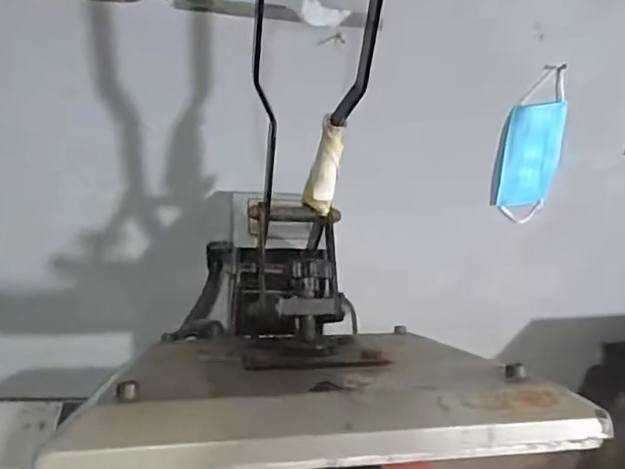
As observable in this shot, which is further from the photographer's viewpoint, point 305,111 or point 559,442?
point 305,111

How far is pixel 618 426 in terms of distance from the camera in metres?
1.045

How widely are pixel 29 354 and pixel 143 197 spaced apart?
330 mm

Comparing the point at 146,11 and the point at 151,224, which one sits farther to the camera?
the point at 151,224

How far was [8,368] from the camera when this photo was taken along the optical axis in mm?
916

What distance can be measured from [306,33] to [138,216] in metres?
0.371

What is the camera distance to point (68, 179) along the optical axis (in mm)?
863

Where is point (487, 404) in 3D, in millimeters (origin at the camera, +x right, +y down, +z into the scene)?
(123, 119, 393)

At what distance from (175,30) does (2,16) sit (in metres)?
0.231

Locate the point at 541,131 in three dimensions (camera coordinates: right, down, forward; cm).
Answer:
(35.4, -15.9, 86.6)

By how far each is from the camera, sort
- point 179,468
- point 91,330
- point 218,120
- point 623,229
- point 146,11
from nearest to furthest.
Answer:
point 179,468 → point 146,11 → point 218,120 → point 91,330 → point 623,229

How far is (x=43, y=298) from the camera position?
0.905 m

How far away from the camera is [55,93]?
81.4 cm

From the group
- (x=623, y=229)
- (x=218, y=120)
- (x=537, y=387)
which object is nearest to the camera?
(x=537, y=387)

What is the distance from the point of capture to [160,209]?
2.809 feet

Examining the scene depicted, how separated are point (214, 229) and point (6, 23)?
0.392 meters

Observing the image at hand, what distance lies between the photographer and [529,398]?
0.396 metres

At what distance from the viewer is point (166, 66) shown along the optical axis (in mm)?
771

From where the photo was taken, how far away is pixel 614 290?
1378 mm

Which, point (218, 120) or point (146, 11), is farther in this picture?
point (218, 120)

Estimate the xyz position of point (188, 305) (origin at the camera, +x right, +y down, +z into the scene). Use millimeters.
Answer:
(-194, 111, 881)

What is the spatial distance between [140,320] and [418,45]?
2.025ft

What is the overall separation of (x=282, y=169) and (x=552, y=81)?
42.8 centimetres
